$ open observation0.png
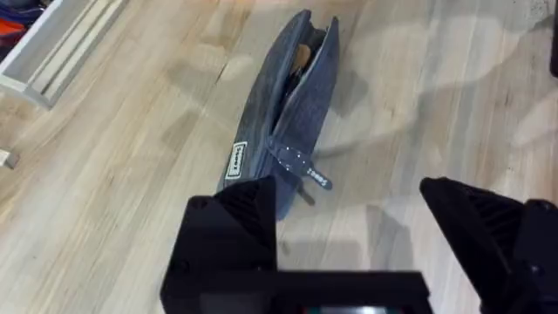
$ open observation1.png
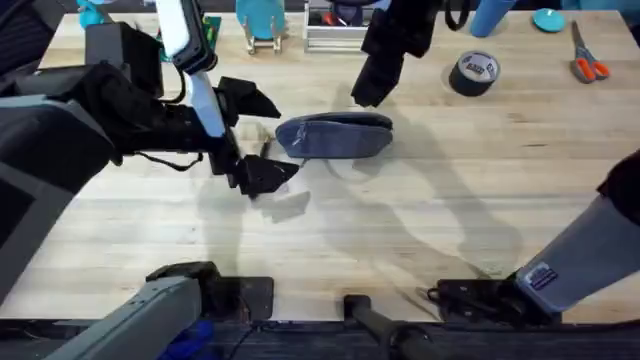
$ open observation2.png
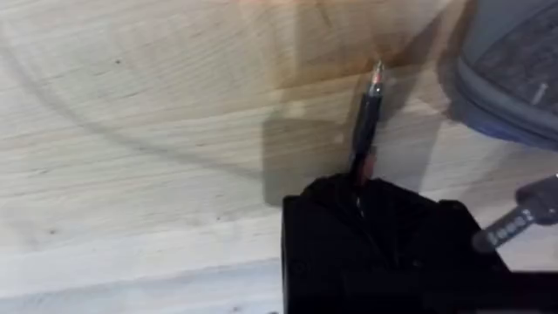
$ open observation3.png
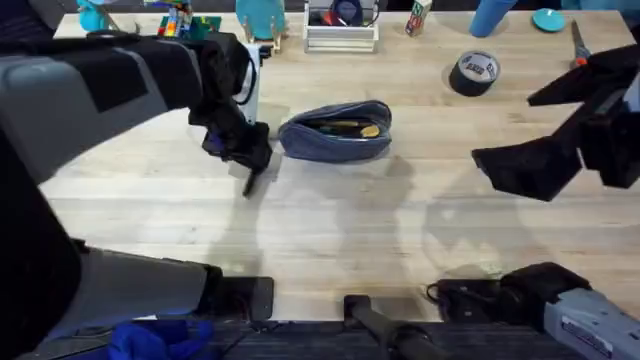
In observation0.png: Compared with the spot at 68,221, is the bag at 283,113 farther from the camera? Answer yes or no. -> No.
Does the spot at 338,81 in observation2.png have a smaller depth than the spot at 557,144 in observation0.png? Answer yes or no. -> Yes.
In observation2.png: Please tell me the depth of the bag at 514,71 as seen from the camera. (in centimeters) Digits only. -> 12.6
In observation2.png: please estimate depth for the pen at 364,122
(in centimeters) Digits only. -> 17.9
